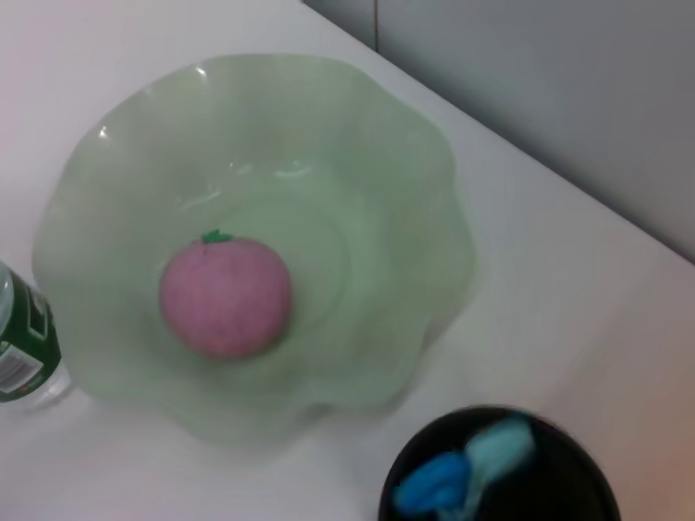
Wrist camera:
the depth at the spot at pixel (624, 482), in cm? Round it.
33 cm
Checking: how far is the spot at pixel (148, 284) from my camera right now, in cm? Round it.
37 cm
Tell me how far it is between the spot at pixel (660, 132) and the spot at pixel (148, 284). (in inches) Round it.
11 in
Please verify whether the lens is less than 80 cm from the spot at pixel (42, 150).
yes
